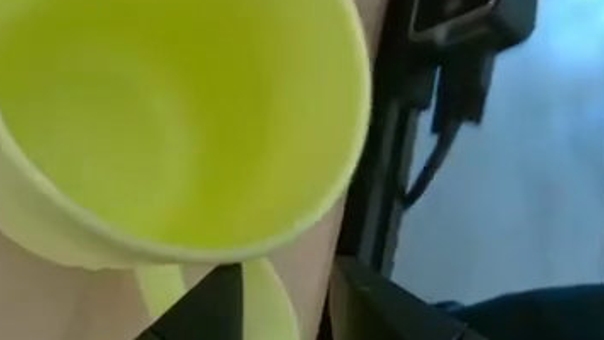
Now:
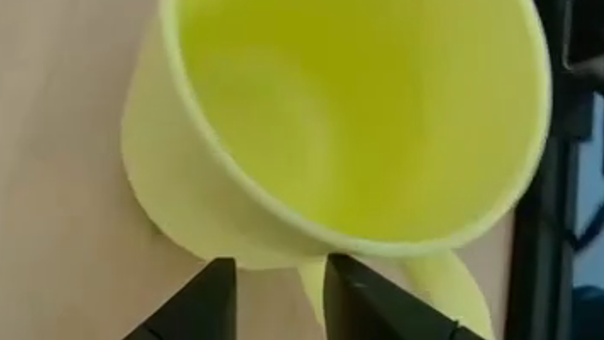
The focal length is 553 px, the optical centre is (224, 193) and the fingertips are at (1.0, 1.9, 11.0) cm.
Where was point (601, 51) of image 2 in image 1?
[439, 21]
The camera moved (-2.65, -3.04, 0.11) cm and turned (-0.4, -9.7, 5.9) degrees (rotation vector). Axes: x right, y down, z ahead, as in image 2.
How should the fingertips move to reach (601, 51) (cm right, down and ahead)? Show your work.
Same point in image 1: (439, 21)
Lens distortion: small
Without the rotation = (439, 21) rotated by (0.4, 9.7, -5.9) degrees = (535, -26)
Shift in y = -26 - 51 = -77 px
Pixels from centre = -26 - 193 = -219 px
Depth = (focal length * move down - pixels from centre * move ahead) / shift = (553 * (-3.04) - (-219) * 0.11) / (-77) = (-1681.12 - (-24.09)) / (-77) = -1657.03 / (-77) = 21.5 cm
Right of the camera: about 14.8 cm
Down from the camera: about -5.6 cm
Offset = (right, down, depth) - fingertips = (14.8, -5.6, 21.5) - (1.0, 1.9, 11.0) = (13.8, -7.5, 10.5) cm
Between the fingers? no
